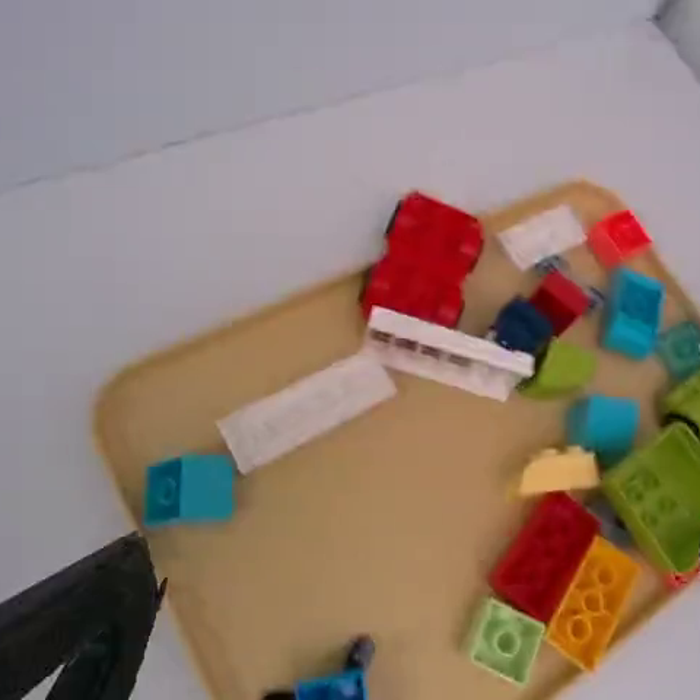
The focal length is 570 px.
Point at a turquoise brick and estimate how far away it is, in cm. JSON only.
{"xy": [199, 492], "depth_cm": 28.2}
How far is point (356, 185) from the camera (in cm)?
39.9
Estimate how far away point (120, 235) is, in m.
0.35
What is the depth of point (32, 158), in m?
0.34
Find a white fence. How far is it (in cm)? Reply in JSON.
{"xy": [449, 355], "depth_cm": 33.8}
